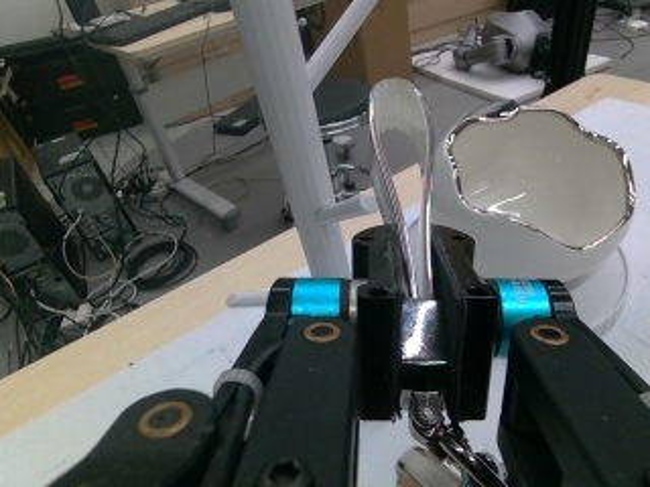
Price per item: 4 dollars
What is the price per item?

4 dollars

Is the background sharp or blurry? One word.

Blurry

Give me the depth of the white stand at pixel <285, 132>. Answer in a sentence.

The photo places the white stand at pixel <285, 132> at a depth of 0.172 m.

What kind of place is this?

It looks like a lab or workshop with desks, equipment and cables on the floor.

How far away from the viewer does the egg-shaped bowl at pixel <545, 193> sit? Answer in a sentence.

The z-distance from the camera to the egg-shaped bowl at pixel <545, 193> is 0.316 m.

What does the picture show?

A black robotic gripper with blue parts holds a shiny metal object near a white bowl with a silvery wavy rim.

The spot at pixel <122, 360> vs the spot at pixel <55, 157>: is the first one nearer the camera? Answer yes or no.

yes

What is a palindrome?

A palindrome is a word or phrase that reads the same forwards and backwards.

